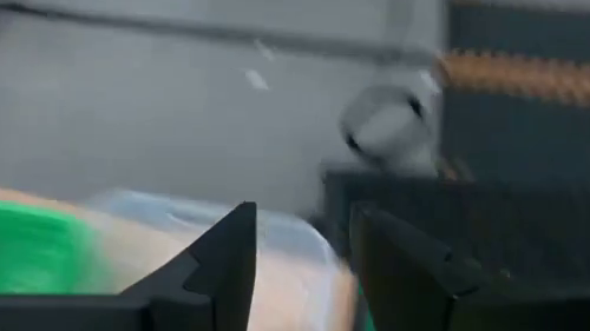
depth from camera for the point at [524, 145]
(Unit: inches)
19.0 in
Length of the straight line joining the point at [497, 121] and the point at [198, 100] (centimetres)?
38.5 cm
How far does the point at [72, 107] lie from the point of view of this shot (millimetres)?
497 mm
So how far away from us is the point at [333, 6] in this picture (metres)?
0.591 m
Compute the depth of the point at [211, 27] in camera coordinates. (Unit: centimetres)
56.7 cm
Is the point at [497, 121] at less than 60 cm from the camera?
Yep
